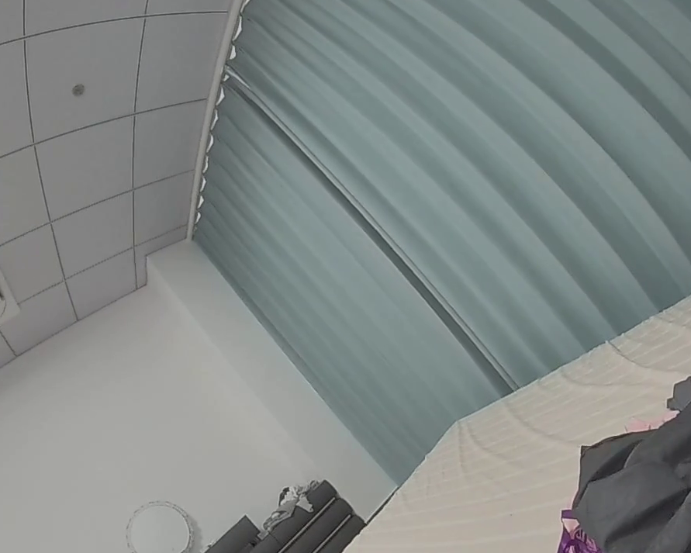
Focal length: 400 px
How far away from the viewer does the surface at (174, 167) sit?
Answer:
293 centimeters.
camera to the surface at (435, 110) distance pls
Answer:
170 centimeters.
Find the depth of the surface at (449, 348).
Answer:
207 centimeters.
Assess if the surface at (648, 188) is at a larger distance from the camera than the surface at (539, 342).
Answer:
No.
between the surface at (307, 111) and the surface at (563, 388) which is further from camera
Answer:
The surface at (307, 111).
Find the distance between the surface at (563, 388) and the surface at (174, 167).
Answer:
289 centimeters.
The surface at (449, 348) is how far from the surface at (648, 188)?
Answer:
123 centimeters.
